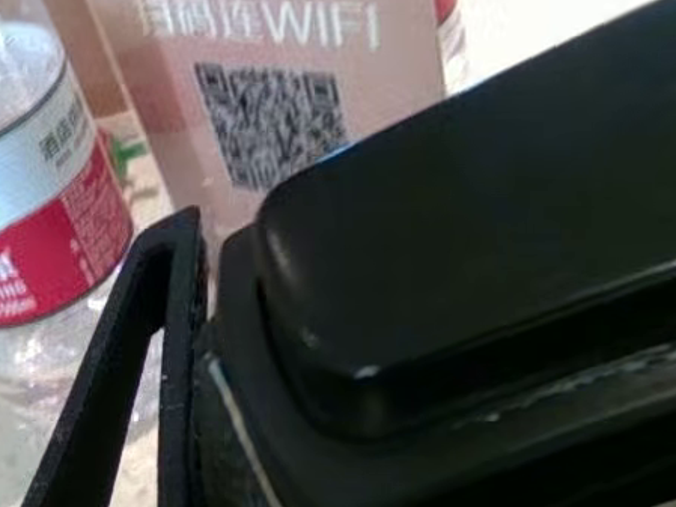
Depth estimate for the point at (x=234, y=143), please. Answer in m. Somewhere near 0.282 m.
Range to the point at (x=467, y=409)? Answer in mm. Estimated at 73 mm.
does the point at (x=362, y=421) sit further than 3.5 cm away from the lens Yes.
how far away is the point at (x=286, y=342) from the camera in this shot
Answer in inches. It's 3.1 in away.
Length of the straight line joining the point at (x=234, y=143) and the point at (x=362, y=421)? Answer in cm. Estimated: 21.6 cm.
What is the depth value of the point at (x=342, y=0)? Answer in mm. 236 mm, roughly.
